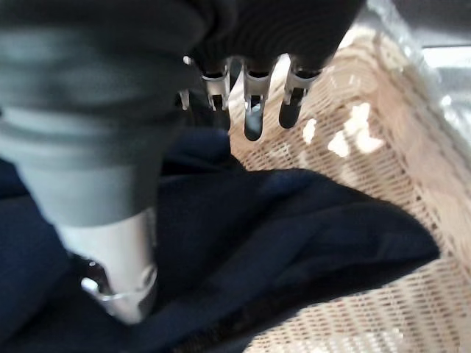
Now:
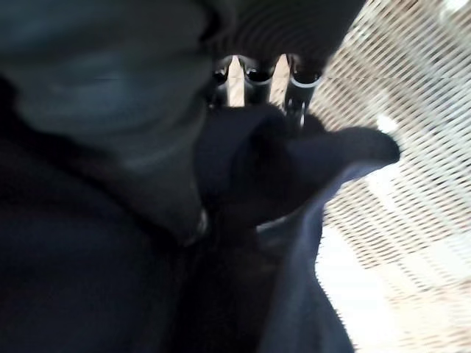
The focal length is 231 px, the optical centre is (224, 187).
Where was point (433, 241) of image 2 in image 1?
[297, 339]
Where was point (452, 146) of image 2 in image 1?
hidden
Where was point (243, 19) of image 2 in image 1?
on the gripper
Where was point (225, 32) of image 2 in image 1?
on the gripper
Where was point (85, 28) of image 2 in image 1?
on the gripper
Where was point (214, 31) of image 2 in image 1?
on the gripper
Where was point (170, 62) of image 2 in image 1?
on the gripper
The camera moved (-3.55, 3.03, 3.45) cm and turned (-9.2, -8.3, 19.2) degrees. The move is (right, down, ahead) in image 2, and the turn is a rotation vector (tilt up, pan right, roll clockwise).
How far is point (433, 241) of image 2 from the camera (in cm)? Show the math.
Match in image 1: (297, 339)
Lens distortion: small
Without the rotation = (297, 339) rotated by (9.2, 8.3, -19.2) degrees = (368, 263)
Shift in x = 368 - 433 = -65 px
Pixels from centre = 368 - 224 = 144 px
Depth = (focal length * move right - pixels from centre * move ahead) / shift = (231 * (-3.55) - 144 * 3.45) / (-65) = (-820.05 - 496.8) / (-65) = -1316.85 / (-65) = 20.3 cm
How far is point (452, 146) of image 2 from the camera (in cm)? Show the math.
Match in image 1: hidden, so can't triangulate
Depth: about 17.2 cm
